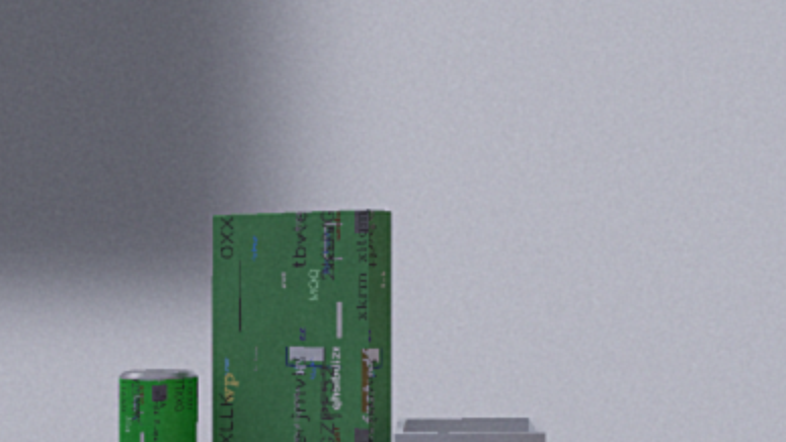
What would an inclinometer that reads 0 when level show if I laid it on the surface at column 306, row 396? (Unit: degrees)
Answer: 90
